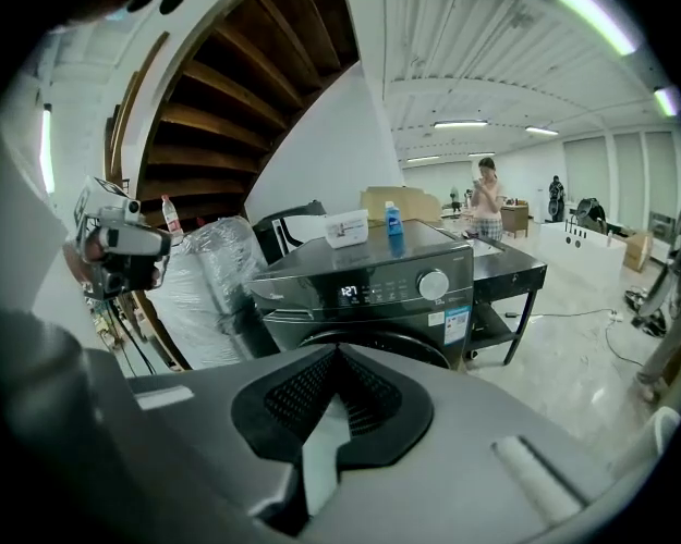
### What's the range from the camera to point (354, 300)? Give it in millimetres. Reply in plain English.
From the viewpoint of this photo, point (354, 300) is 369 millimetres away.

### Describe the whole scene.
A wide-angle view past a dark gripper shows a dark washing machine with a lit display, with a white container and a blue bottle on top. A curved wooden staircase rises behind it on the left, next to something wrapped in clear plastic. On the right, a person stands in a bright, open room with white walls, tables and scattered equipment.

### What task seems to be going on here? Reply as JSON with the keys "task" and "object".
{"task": "operating or loading a washing machine with a gripper", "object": "washing machine"}

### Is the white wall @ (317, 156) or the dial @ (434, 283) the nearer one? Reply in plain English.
Comparing the white wall @ (317, 156) with the dial @ (434, 283), the nearer to the camera is the dial.

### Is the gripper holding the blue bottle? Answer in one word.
No

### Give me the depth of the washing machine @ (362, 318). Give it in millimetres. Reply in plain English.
By my estimate, the washing machine @ (362, 318) is 384 millimetres from the camera.

